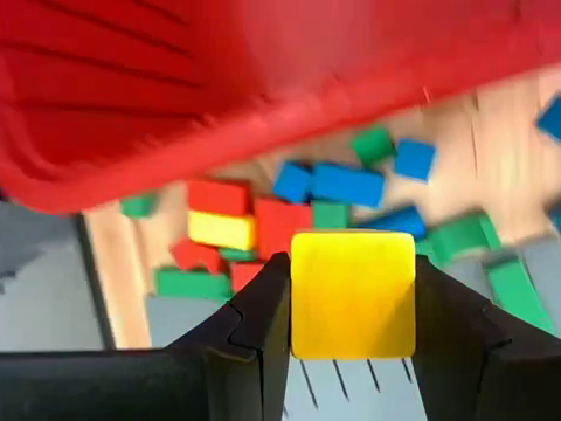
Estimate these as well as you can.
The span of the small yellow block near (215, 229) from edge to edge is 30 mm.
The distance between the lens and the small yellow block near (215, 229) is 364 mm.
